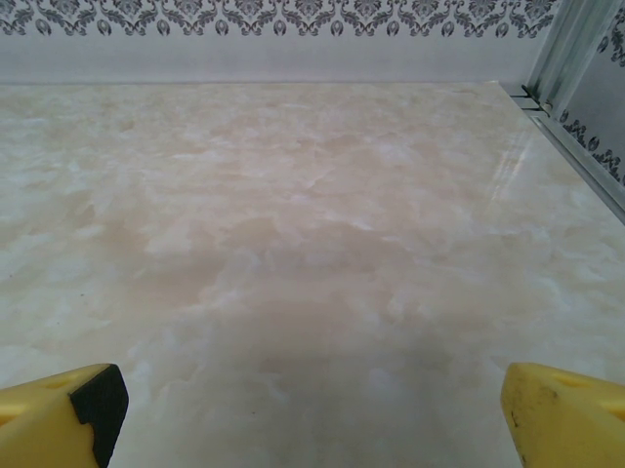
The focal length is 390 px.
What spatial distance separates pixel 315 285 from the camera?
0.220m

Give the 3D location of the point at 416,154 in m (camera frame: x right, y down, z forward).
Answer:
(0.085, -0.069, 0.314)

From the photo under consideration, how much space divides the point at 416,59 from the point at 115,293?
0.389 m

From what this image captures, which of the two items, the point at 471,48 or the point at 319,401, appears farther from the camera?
the point at 471,48

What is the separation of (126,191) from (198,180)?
0.051 m

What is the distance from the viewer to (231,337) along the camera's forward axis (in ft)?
0.640

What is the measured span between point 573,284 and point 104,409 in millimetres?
244

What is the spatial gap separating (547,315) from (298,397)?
0.142 metres

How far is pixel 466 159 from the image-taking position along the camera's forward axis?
312 mm

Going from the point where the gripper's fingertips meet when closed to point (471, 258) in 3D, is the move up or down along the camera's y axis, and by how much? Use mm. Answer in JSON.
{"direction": "up", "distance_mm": 22}

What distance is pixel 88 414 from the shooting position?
8.0cm

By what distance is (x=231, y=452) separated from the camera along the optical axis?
15.8cm

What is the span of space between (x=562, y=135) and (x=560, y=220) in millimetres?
187

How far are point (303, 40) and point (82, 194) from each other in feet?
0.899

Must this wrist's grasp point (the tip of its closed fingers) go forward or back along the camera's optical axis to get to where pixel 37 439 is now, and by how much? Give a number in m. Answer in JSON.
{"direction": "back", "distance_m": 0.027}

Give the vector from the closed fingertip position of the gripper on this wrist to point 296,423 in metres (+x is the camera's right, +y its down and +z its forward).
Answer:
(-0.008, 0.046, 0.074)

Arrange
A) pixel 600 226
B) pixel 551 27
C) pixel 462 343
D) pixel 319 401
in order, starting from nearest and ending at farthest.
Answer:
pixel 319 401 → pixel 462 343 → pixel 600 226 → pixel 551 27

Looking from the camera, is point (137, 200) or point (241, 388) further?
point (137, 200)

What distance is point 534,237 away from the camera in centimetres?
25.0

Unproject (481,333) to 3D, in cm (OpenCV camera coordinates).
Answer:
(8.8, 5.0, 20.0)

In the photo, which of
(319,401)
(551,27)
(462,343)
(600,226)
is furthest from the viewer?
(551,27)

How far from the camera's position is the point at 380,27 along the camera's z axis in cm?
40.4

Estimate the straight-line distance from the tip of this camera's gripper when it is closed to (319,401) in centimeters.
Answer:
8.9

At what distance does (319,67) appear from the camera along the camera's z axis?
1.408 ft

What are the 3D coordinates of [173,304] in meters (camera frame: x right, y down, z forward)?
(-0.076, 0.036, 0.208)

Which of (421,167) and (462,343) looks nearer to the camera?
(462,343)

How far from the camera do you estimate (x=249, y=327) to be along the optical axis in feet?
0.654
